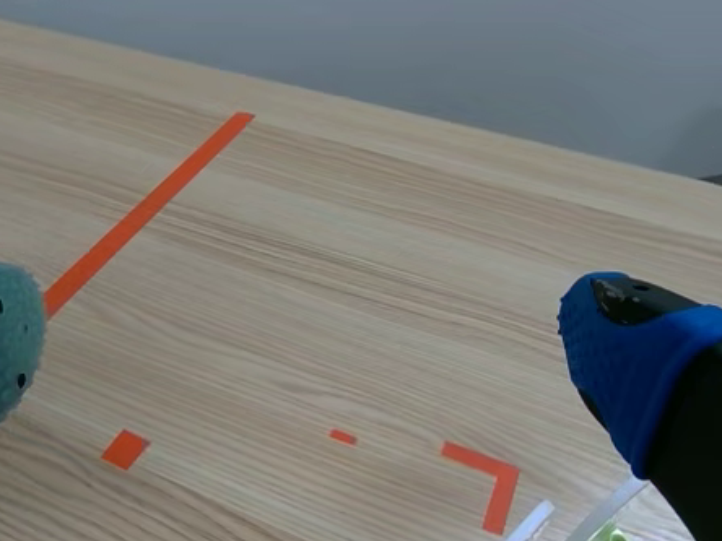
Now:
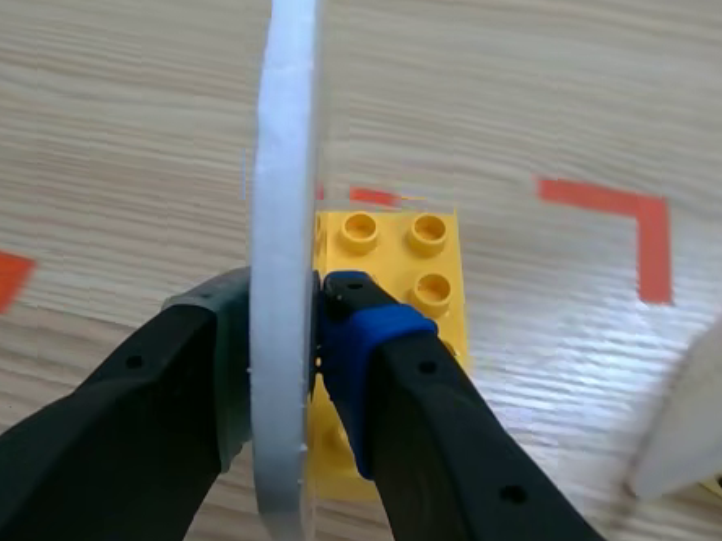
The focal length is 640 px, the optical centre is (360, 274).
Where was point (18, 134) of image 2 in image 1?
[155, 363]
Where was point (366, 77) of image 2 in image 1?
[358, 359]
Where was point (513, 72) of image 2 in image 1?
[448, 369]
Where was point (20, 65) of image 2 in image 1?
[164, 321]
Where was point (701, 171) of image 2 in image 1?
[548, 453]
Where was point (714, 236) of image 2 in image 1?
[543, 497]
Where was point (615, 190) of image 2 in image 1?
[489, 457]
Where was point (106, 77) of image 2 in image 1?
[210, 336]
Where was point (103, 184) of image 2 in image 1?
[194, 402]
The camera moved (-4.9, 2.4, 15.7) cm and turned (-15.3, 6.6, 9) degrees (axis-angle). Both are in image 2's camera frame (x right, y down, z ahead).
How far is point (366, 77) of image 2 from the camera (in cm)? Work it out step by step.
In image 1: (358, 359)
Lens distortion: small
Corrected for the turn = (358, 359) rotated by (15.3, -6.6, -9) degrees = (284, 193)
Shift in y = 193 − 77 = 116 px
Pixels from centre = 193 − 274 = -81 px
Depth = (focal length × move down − pixels from centre × move ahead) / shift = (640 × 2.4 − (-81) × 15.7) / 116 = (1536 − (-1271.7)) / 116 = 2807.7 / 116 = 24.2 cm
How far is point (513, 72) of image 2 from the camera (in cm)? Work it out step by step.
In image 1: (448, 369)
Lens distortion: small
Corrected for the turn = (448, 369) rotated by (15.3, -6.6, -9) degrees = (374, 188)
Shift in x = 374 − 513 = -139 px
Pixels from centre = 374 − 360 = 14 px
Depth = (focal length × move right − pixels from centre × move ahead) / shift = (640 × (-4.9) − 14 × 15.7) / (-139) = (-3136 − 219.8) / (-139) = -3355.8 / (-139) = 24.1 cm
